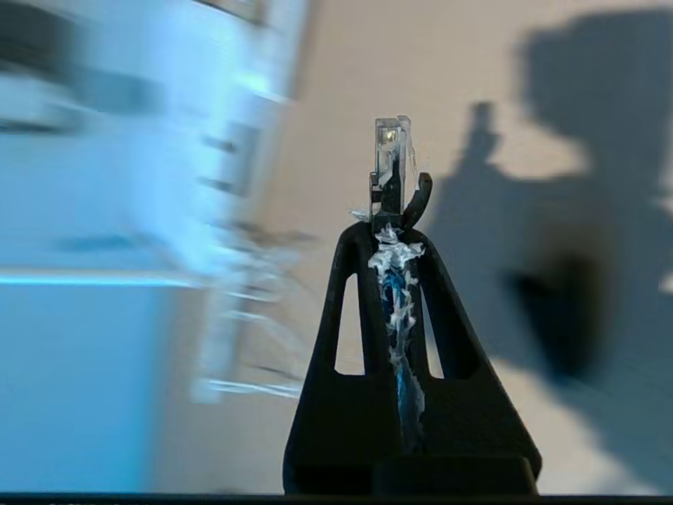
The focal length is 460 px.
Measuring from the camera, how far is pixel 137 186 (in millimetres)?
414

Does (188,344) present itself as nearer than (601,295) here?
No

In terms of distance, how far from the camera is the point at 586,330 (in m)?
0.229

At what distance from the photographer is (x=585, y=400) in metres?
0.236

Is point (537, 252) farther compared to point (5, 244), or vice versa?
point (5, 244)

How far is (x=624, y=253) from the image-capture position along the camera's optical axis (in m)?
0.210

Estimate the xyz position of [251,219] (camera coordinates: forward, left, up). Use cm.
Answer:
(39.4, 7.3, 2.8)

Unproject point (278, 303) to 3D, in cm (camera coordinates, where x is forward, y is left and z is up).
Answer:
(40.0, 5.1, -4.5)

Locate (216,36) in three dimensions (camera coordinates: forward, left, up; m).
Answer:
(0.327, 0.086, 0.154)

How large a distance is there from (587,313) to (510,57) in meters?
0.136

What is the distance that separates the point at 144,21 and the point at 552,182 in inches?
12.58

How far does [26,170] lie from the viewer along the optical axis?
345 mm

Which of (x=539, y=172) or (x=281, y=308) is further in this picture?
(x=281, y=308)

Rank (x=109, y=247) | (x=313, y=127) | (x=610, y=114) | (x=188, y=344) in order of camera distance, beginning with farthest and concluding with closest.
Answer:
(x=188, y=344), (x=109, y=247), (x=313, y=127), (x=610, y=114)

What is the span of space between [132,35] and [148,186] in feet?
0.419

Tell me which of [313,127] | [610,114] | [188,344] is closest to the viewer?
[610,114]

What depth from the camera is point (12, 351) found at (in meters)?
0.415

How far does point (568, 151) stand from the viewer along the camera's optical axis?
219mm

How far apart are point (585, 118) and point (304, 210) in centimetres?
20.7

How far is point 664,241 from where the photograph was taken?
19.8 cm

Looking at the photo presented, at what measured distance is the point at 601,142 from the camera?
0.208 m

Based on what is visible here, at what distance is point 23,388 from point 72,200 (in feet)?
0.670

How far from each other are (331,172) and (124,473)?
55.1 cm
